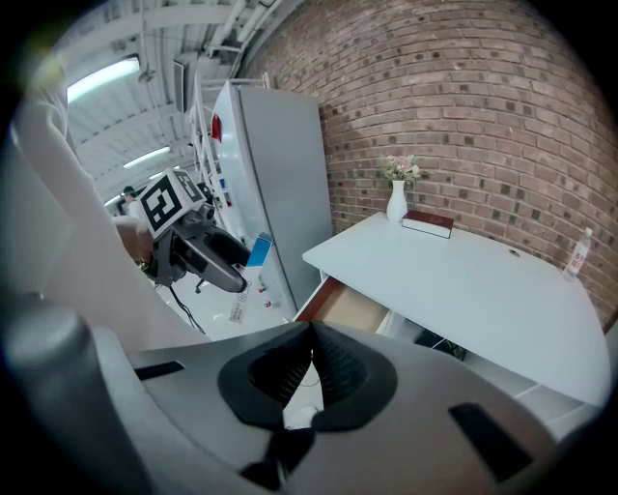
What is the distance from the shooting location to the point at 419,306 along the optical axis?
0.28 m

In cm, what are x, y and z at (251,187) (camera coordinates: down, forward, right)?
(-30.1, 66.7, -30.3)

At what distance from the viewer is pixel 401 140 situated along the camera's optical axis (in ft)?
1.92

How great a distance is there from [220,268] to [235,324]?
1.34 metres

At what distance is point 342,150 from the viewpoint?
0.86 meters

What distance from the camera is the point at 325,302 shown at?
67.2 cm

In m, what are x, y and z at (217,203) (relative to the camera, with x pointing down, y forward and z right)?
(-0.551, 1.604, -1.187)

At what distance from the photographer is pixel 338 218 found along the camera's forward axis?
3.835 ft

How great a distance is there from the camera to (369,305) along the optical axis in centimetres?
56.2

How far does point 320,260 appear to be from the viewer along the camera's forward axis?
51.3cm

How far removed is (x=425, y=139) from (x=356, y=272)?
0.72 meters

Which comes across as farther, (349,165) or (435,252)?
(349,165)

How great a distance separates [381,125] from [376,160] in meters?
0.20

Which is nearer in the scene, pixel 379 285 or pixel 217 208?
pixel 379 285

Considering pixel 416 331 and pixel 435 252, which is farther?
pixel 416 331

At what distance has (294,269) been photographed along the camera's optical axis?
1.03 metres

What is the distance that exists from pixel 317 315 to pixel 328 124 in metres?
1.18

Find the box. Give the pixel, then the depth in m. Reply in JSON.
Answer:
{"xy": [258, 248], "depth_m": 0.182}
